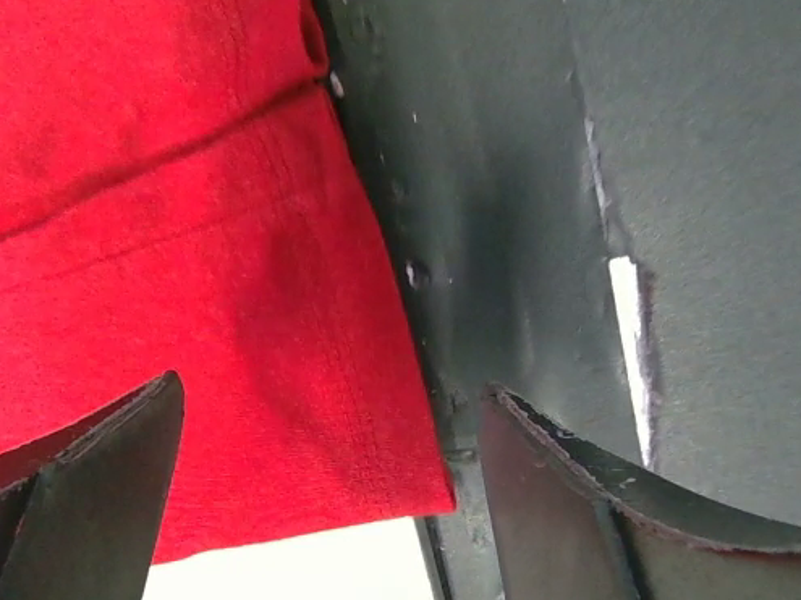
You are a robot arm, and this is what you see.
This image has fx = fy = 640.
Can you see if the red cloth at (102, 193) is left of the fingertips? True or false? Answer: True
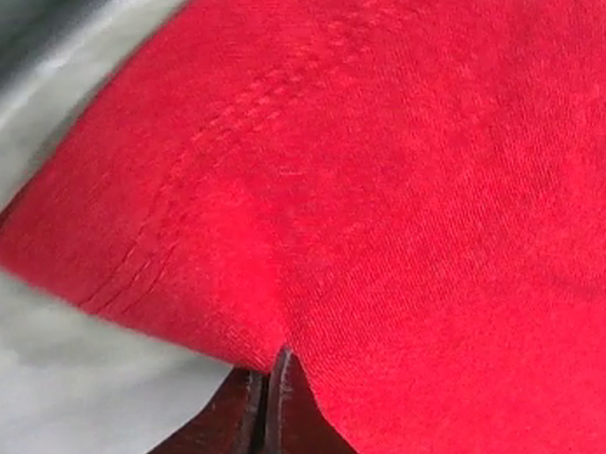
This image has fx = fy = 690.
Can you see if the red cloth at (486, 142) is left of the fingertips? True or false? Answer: False
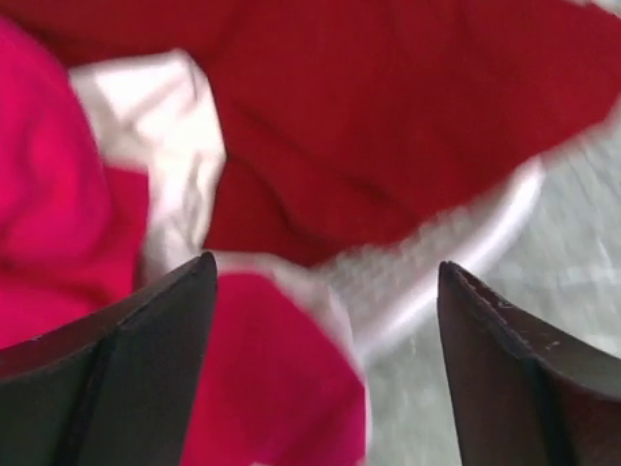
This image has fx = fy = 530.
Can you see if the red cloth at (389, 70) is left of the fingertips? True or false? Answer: False
